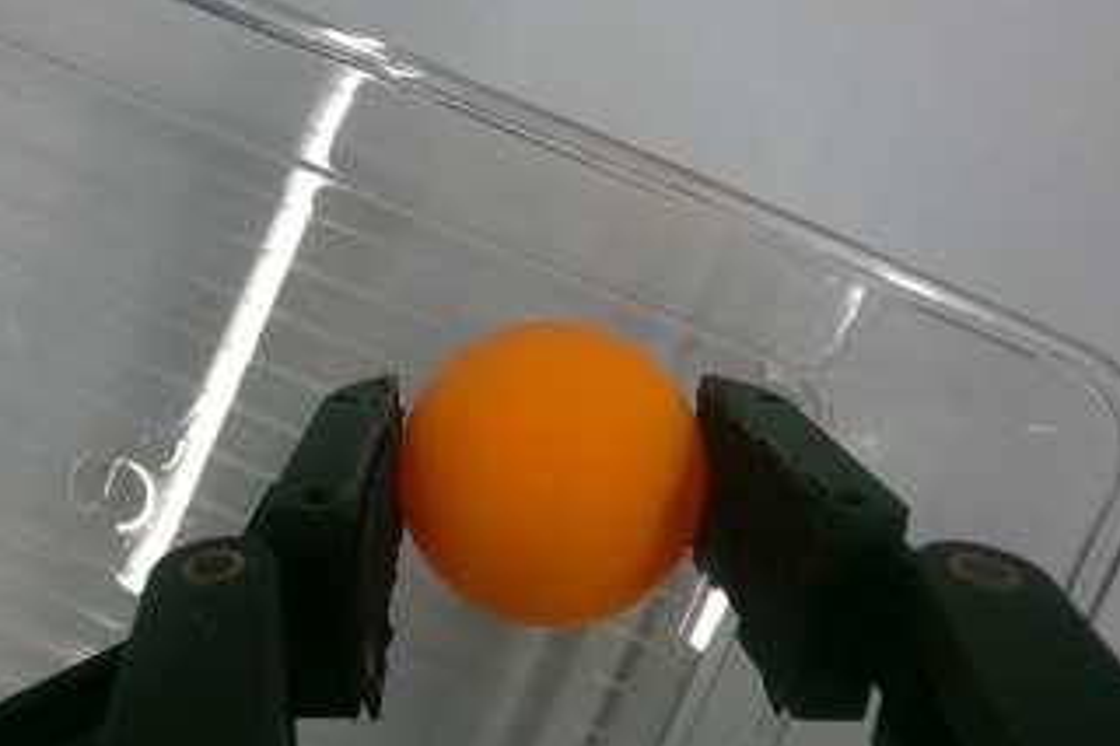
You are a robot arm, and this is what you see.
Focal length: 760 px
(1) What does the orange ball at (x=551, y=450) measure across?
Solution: roughly 3.3 centimetres
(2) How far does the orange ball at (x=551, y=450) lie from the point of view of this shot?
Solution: roughly 7.8 centimetres
